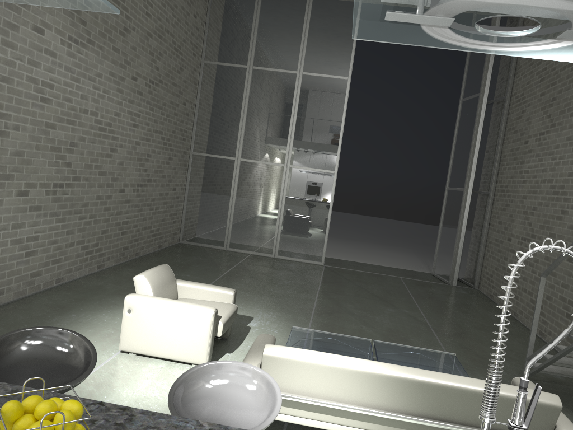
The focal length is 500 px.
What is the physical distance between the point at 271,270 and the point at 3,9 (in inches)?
237

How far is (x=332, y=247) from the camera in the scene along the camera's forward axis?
13.8 m

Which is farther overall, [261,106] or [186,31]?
[261,106]

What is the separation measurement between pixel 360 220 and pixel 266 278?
18.4 metres

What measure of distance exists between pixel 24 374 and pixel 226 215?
8.81 meters

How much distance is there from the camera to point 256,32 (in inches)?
415

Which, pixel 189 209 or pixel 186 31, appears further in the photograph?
pixel 189 209

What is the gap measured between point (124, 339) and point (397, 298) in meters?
5.17

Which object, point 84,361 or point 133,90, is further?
point 133,90

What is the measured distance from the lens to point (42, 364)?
2187 mm

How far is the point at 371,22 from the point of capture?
2.63 feet

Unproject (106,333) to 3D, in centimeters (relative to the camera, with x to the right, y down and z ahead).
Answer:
(-179, 117, 492)

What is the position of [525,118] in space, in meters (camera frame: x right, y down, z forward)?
(4.35, -1.75, 9.04)

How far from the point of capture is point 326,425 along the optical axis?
3.20 m

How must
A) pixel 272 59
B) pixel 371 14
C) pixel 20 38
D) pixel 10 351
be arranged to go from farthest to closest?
pixel 272 59, pixel 20 38, pixel 10 351, pixel 371 14

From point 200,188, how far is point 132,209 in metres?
2.70

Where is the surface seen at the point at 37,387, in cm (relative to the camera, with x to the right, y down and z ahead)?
(-99, 69, 198)

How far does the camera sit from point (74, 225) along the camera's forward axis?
21.5 feet

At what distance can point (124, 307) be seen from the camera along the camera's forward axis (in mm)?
4425

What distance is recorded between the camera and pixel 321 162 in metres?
10.6

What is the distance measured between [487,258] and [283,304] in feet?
16.9

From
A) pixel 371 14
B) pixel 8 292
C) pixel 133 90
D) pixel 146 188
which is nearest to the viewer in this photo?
pixel 371 14

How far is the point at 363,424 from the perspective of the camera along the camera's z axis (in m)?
3.16
